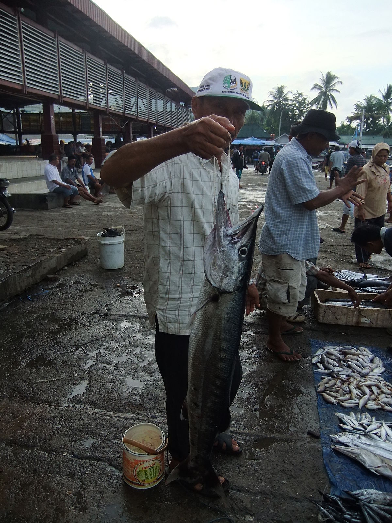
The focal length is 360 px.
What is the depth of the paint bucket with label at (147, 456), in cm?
217.6
